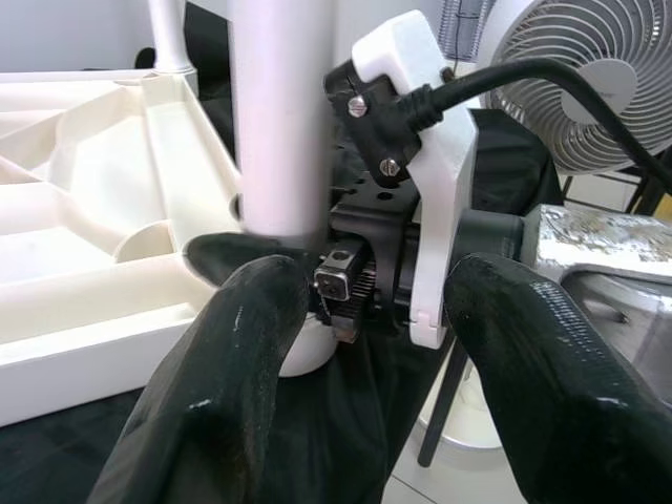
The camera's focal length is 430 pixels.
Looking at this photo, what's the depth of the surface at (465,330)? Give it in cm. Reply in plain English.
The camera sees the surface at (465,330) at a depth of 9.2cm.
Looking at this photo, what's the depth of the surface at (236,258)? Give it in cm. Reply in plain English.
The camera sees the surface at (236,258) at a depth of 16.7cm.
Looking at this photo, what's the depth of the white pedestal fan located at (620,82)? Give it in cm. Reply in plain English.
The camera sees the white pedestal fan located at (620,82) at a depth of 47.5cm.
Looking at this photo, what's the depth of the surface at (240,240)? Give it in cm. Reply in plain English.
The camera sees the surface at (240,240) at a depth of 17.2cm.
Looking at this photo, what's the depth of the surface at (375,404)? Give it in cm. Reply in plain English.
The camera sees the surface at (375,404) at a depth of 21.8cm.
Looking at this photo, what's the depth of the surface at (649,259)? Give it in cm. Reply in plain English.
The camera sees the surface at (649,259) at a depth of 12.9cm.
